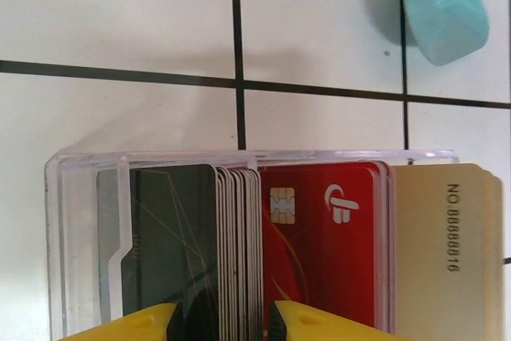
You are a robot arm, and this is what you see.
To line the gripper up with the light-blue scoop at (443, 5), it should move 117 mm to the right and 74 mm up.
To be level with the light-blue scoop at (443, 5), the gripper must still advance 147 mm.
